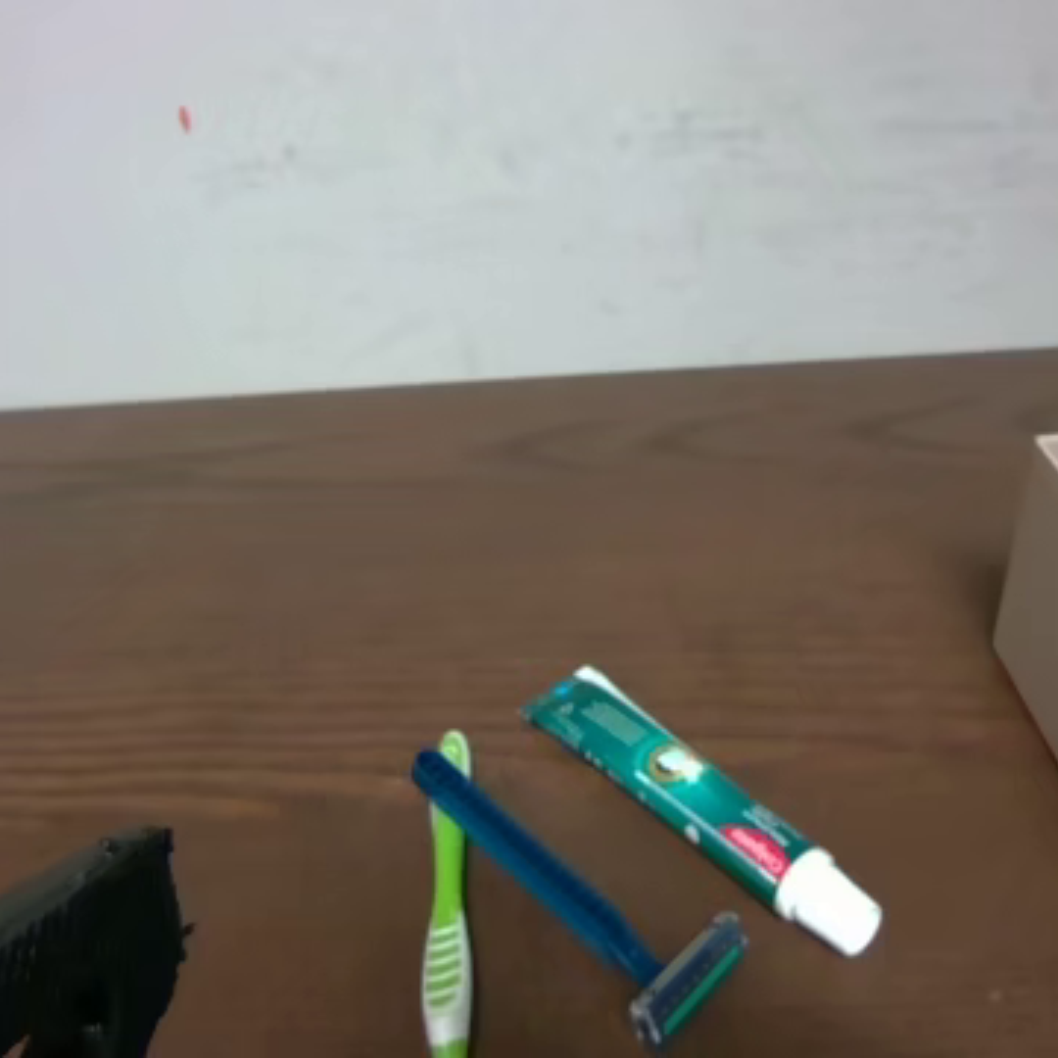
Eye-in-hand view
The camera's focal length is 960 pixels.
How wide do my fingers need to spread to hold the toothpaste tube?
0.021 m.
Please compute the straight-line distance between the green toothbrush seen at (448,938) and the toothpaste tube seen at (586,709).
0.097 m.
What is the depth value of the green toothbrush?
0.255 m.
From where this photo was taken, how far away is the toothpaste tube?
0.333 m.
